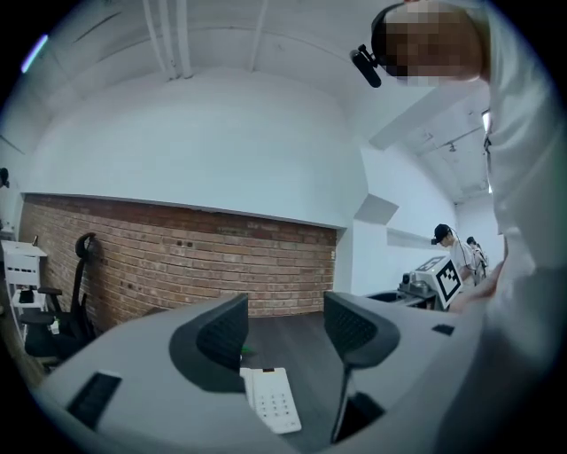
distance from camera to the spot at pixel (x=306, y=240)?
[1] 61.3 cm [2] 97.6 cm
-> [2]
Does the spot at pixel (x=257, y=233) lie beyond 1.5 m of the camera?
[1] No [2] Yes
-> [1]
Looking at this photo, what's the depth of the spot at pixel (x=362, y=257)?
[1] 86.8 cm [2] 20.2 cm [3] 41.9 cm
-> [1]
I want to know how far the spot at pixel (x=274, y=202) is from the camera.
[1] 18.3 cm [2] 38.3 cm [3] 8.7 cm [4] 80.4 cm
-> [4]
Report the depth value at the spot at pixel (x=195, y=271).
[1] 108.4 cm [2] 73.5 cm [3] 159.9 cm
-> [2]
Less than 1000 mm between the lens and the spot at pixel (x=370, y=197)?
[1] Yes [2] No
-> [1]
